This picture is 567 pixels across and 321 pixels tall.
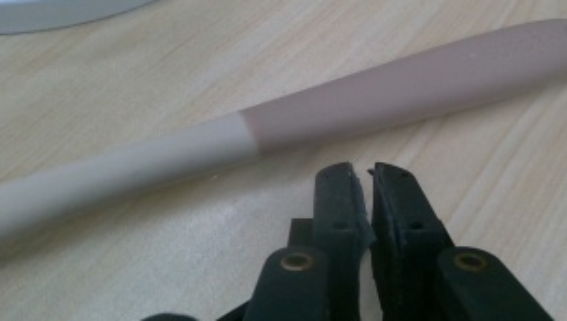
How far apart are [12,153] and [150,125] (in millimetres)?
39

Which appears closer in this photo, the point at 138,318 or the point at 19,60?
the point at 138,318

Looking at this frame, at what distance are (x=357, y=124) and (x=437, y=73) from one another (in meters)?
0.031

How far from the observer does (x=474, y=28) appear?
14.8 cm

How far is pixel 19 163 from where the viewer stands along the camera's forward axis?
12.4 centimetres

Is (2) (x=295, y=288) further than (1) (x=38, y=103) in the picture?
No

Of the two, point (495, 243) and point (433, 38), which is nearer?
point (495, 243)

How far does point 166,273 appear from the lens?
0.369ft

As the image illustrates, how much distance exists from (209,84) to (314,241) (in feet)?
0.258

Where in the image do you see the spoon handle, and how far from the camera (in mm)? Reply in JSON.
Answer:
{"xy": [301, 120], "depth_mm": 117}

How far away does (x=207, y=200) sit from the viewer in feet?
0.395

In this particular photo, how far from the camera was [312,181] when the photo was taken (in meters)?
0.123

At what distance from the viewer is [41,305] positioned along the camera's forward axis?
0.358ft

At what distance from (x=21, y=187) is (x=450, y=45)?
132mm

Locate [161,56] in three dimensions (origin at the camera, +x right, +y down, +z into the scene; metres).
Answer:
(-0.040, -0.034, 0.139)

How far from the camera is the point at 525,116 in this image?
0.134m

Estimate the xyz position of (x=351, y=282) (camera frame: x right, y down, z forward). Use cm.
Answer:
(1.2, 2.2, 7.2)

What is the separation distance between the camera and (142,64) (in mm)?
138
